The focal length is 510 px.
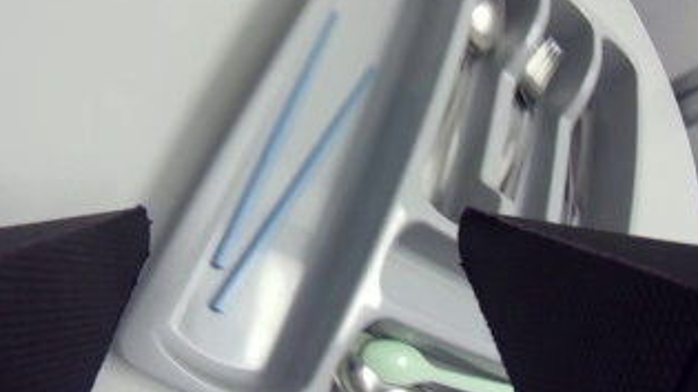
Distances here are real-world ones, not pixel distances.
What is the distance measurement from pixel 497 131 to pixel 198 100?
0.626ft

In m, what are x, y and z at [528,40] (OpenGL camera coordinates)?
(0.131, 0.106, -0.334)

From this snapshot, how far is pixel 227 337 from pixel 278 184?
0.085 m

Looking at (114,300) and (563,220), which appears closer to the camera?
(114,300)

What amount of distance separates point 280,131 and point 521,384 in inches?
8.33

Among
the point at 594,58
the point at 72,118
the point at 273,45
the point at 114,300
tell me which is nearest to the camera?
the point at 114,300

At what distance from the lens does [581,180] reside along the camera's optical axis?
384 mm

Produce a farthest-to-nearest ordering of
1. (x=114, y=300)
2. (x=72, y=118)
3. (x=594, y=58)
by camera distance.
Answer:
(x=594, y=58), (x=72, y=118), (x=114, y=300)

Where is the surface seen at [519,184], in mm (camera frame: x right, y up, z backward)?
(122, 4, -349)

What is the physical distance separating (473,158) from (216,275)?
0.176 metres

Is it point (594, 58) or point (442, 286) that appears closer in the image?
point (442, 286)

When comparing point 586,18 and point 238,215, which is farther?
point 586,18

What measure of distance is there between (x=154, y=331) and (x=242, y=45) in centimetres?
16.7

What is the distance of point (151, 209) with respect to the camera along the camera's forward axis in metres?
0.231

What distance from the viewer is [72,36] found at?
226 mm

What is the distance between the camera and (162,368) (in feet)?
0.618

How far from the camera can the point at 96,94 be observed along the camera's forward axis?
228mm

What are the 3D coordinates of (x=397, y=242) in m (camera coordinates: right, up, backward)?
(0.026, -0.025, -0.271)

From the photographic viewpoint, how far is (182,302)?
22.6 cm

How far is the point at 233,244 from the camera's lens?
24.4 cm

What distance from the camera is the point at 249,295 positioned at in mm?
244

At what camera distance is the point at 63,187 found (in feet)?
0.693

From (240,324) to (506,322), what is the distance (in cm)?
17.4
